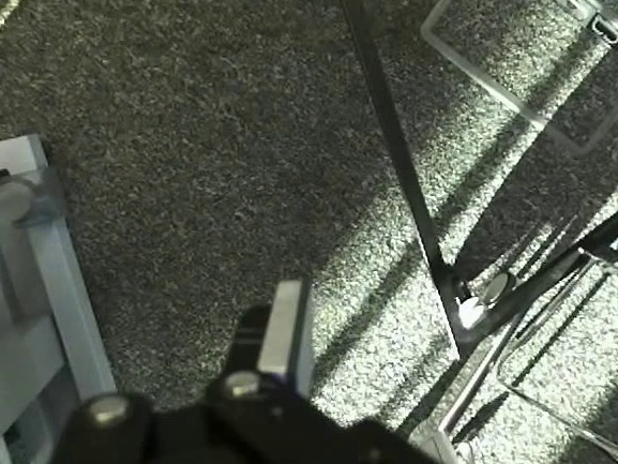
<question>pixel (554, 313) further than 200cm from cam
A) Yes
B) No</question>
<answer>B</answer>
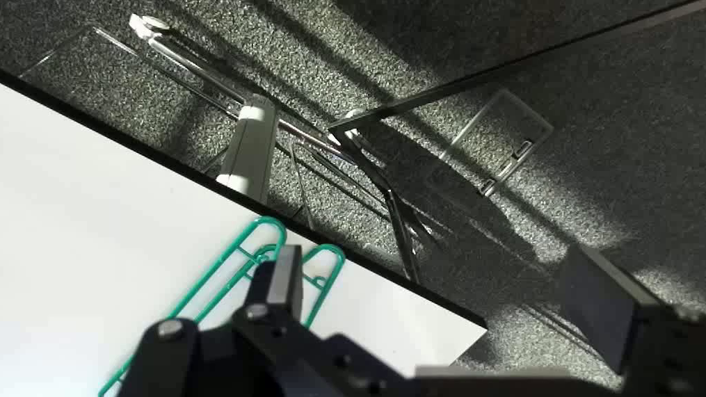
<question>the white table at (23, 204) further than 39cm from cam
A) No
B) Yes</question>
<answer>B</answer>
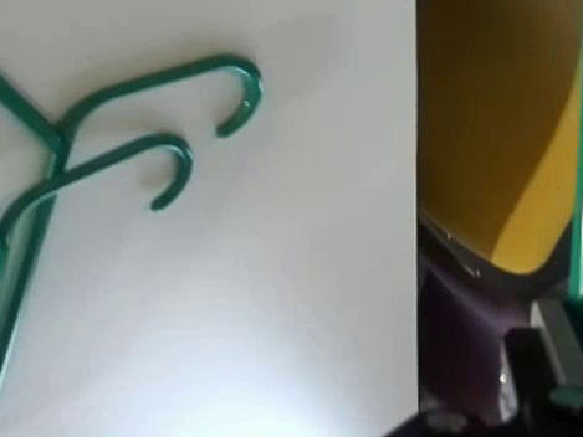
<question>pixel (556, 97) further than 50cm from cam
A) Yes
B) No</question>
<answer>A</answer>
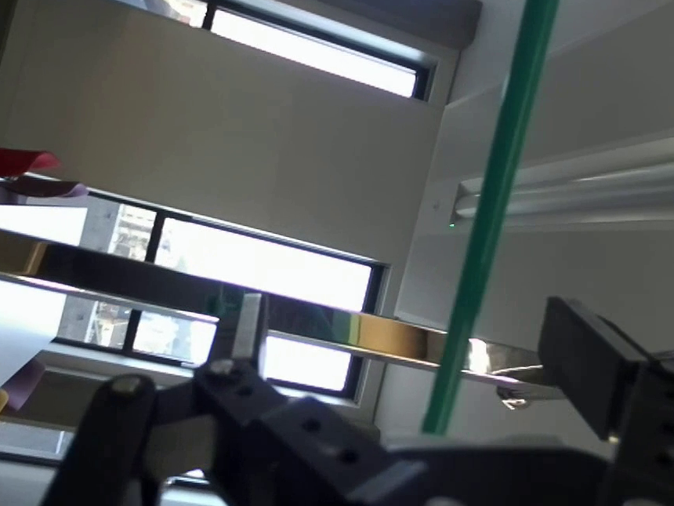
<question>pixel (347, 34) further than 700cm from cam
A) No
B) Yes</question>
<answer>A</answer>
